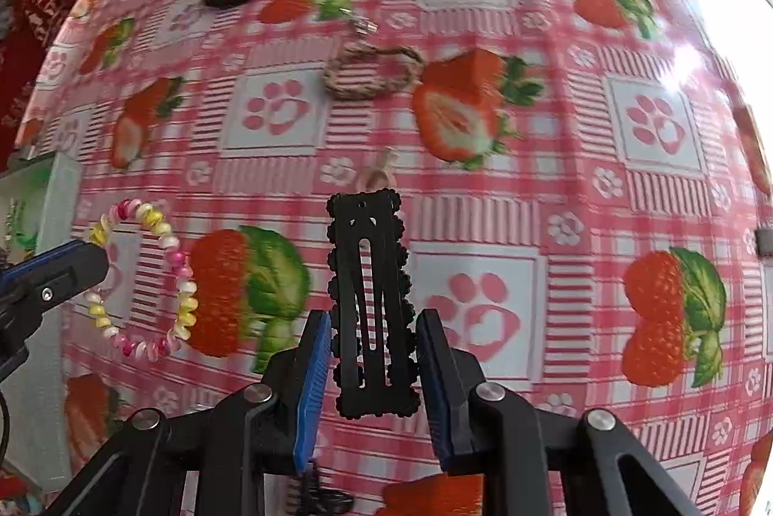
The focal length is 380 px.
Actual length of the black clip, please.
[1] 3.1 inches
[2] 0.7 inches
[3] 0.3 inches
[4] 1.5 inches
[1]

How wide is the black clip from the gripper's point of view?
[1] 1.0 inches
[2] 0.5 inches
[1]

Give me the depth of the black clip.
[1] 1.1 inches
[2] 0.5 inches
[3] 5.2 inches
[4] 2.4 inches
[3]

